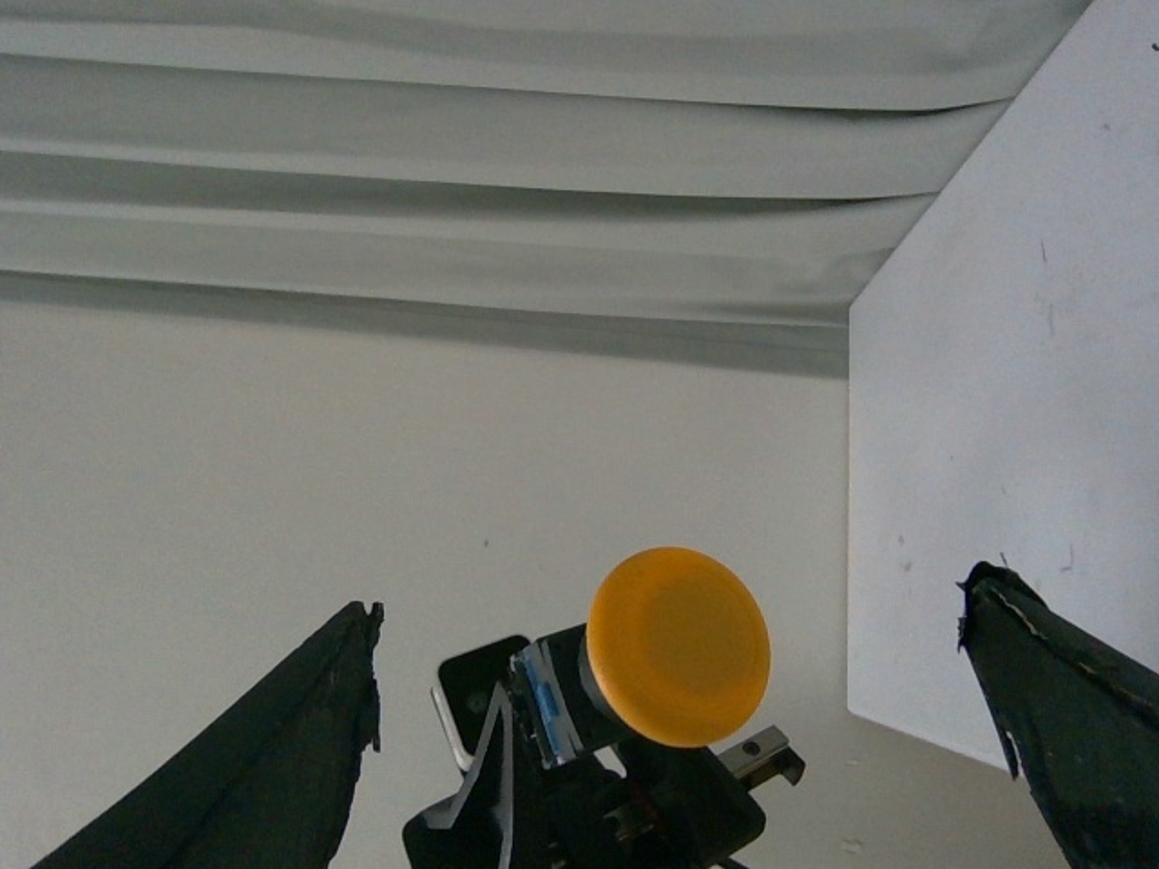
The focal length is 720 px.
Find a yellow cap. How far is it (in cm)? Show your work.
Pixel: (678, 634)
Edge pixels: (622, 563), (733, 730)
Apparent size = √((733 - 622)² + (730 - 563)²) = 201 px
Physical size ≈ 3.8 cm
Distance from the camera = focal length · physical size / apparent size = 720 · 3.8 / 201 = 13.6 cm
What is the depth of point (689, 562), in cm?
14.9
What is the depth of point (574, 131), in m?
0.55
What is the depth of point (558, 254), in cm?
76.4
